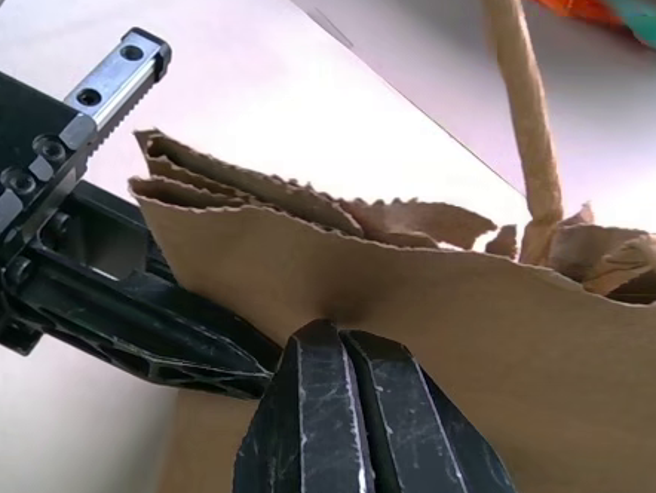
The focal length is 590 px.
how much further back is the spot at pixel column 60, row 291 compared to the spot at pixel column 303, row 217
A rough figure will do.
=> Approximately 1 in
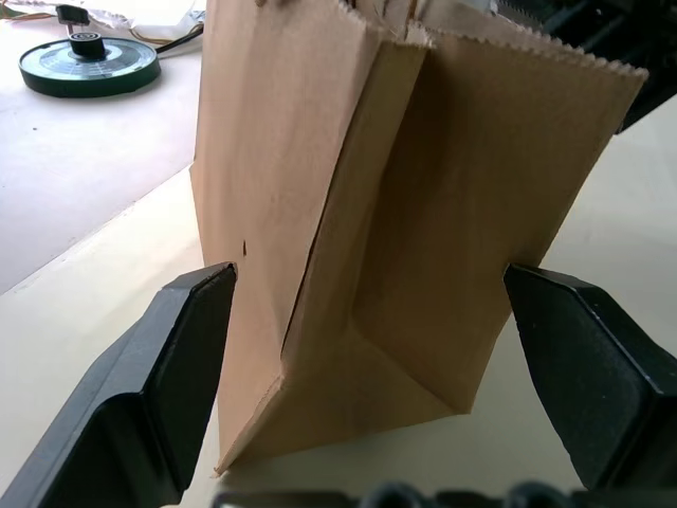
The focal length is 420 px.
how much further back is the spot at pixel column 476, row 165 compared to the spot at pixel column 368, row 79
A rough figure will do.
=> Approximately 1 in
